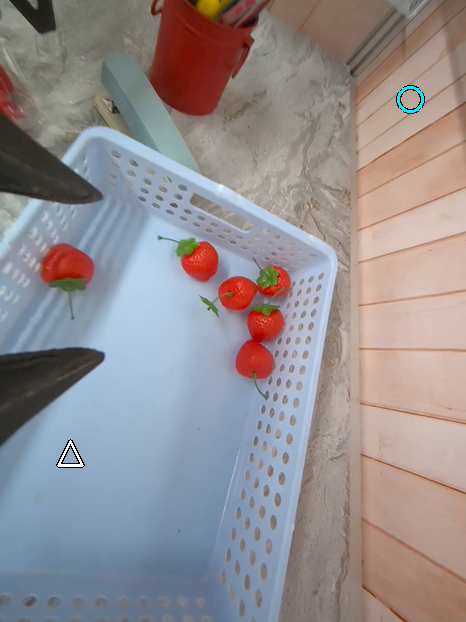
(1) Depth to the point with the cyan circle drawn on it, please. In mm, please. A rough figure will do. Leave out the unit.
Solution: 419
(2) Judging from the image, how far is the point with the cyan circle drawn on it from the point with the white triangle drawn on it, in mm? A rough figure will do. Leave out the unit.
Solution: 679
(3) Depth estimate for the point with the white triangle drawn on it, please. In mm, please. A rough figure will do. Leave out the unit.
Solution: 239
